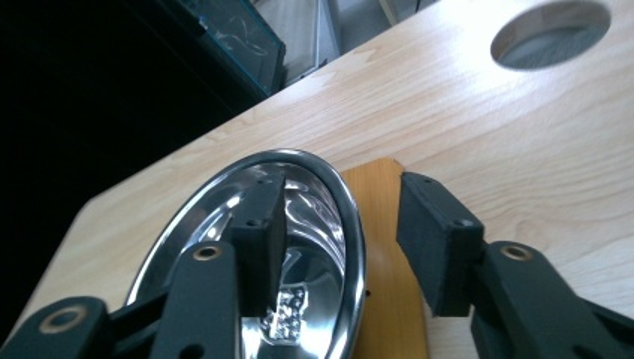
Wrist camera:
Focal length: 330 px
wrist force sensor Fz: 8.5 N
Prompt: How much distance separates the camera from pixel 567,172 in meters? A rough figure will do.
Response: It's about 0.12 m away.

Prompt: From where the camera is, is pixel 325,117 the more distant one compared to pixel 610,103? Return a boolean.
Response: True

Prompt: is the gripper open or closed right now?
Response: It's open

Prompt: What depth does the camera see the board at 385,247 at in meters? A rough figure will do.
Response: 0.15 m or so.

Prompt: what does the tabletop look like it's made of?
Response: It looks like light-coloured wood or a wood-effect laminate.

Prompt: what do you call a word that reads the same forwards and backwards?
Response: A word that reads the same both ways is called a palindrome.

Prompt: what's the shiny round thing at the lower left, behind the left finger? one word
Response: Bowl

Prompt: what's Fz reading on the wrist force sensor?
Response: The wrist force sensor reads 8.5 N on Fz.

